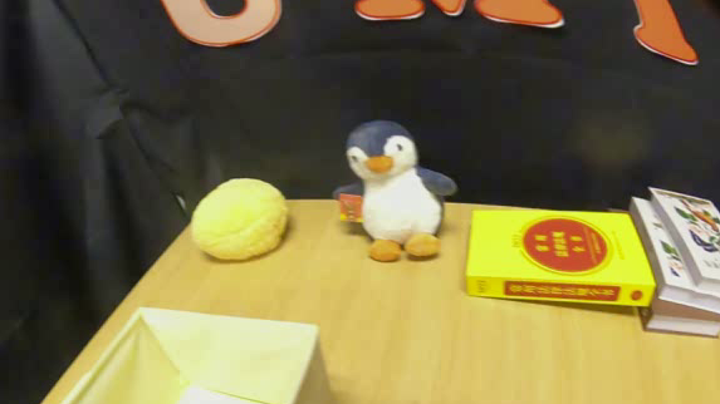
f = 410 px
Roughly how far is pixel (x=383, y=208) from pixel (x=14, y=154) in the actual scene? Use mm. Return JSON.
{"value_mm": 789}

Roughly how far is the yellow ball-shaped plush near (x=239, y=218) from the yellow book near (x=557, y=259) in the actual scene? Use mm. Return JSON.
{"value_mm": 473}

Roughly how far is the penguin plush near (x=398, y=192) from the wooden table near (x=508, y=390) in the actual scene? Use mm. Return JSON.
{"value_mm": 339}

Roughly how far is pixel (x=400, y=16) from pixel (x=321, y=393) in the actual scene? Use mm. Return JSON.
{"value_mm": 692}

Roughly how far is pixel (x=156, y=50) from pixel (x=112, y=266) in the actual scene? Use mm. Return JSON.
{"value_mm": 643}

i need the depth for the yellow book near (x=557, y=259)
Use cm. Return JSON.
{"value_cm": 50.8}

